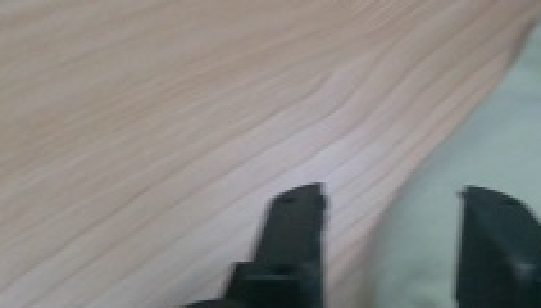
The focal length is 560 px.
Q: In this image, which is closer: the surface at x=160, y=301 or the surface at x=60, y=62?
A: The surface at x=160, y=301.
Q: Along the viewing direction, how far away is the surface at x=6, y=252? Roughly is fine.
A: Approximately 14 cm.
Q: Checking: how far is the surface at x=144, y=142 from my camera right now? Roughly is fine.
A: Approximately 17 cm.
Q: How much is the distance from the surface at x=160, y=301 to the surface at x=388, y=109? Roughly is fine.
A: Approximately 10 cm.
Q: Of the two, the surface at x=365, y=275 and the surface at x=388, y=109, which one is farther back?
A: The surface at x=388, y=109.
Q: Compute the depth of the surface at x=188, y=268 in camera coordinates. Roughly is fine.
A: Approximately 14 cm.
